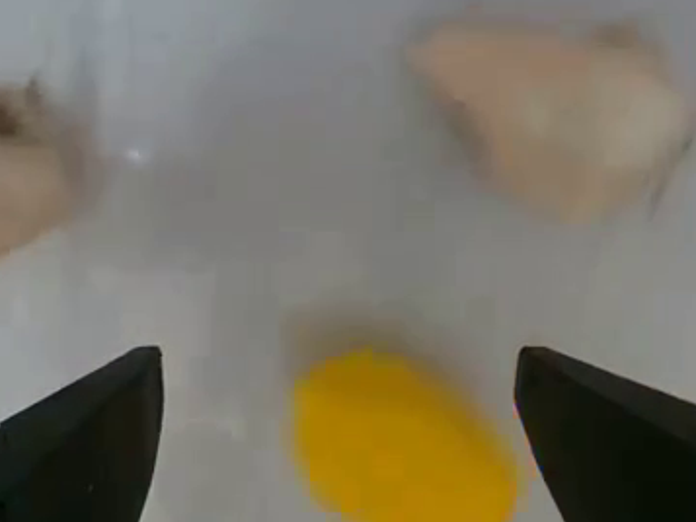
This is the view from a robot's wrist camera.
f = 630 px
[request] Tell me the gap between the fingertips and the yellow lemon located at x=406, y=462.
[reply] About 61 millimetres straight-line.
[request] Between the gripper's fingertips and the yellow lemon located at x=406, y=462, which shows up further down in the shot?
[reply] In the shot, the yellow lemon located at x=406, y=462 appears further down.
